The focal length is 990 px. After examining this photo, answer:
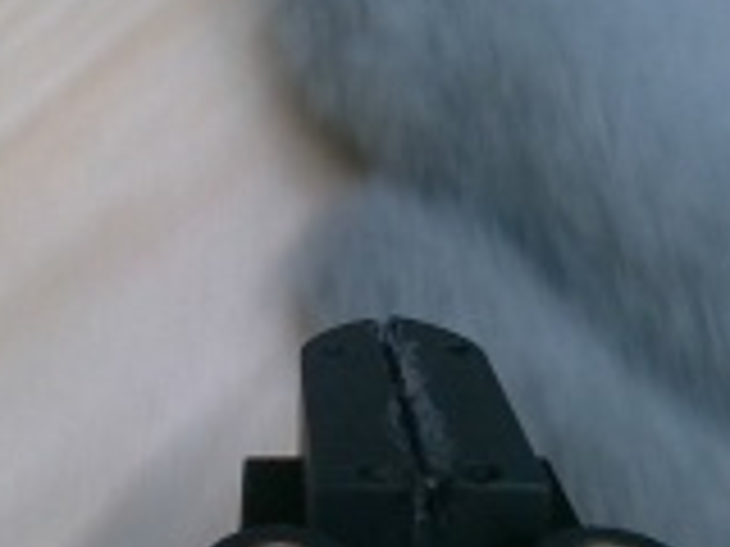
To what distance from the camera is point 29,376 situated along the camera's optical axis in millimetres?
138

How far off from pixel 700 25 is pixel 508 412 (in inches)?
4.14

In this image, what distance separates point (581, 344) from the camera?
0.142 metres

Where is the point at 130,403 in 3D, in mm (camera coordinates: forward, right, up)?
(137, -33, -18)

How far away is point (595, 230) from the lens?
14.9 cm

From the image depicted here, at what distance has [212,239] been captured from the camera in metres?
0.152

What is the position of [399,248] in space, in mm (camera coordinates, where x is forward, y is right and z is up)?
(149, 5, 4)

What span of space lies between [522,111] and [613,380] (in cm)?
4.6

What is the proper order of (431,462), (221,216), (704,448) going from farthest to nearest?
(221,216), (704,448), (431,462)

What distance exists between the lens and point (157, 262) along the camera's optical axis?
0.489 feet

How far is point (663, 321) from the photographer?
142 millimetres

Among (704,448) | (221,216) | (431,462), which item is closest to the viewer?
(431,462)

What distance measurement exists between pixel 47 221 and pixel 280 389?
0.046 metres

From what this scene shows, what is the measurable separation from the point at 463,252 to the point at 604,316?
0.023 m

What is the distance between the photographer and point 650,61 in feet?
0.539

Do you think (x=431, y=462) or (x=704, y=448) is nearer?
(x=431, y=462)

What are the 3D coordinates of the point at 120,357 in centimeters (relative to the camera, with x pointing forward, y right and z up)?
(14.0, -3.5, -1.2)

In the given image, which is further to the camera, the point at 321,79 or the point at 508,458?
the point at 321,79

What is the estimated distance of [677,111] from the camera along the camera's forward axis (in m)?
0.159

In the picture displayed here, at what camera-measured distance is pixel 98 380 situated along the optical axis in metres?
0.138

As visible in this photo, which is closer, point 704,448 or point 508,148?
point 704,448

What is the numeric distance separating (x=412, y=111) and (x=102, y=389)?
0.067 metres

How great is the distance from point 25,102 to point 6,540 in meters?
0.074
